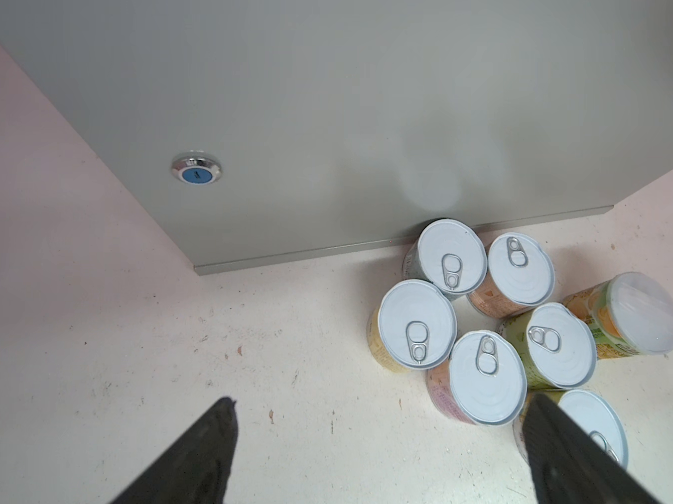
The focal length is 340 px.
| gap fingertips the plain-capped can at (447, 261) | 252 millimetres |
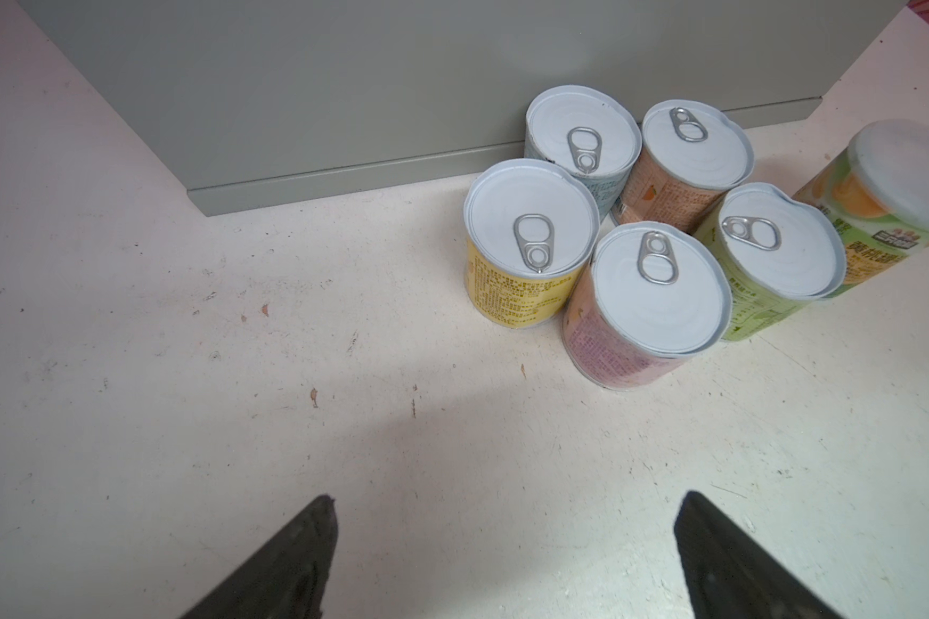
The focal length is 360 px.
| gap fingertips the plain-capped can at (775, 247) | 208 millimetres |
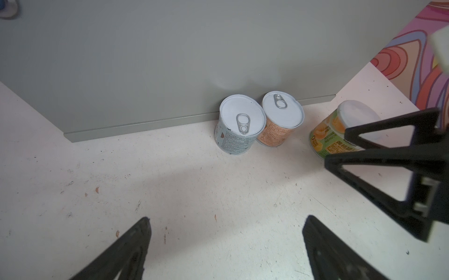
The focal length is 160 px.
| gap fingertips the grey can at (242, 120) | 164 millimetres |
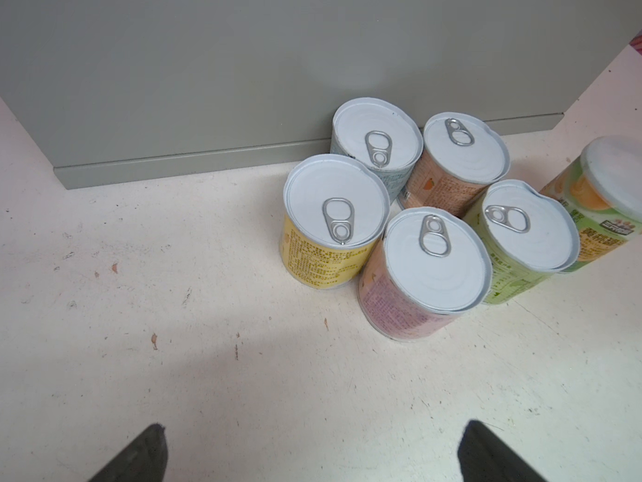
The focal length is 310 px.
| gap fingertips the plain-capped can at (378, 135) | 220 millimetres |
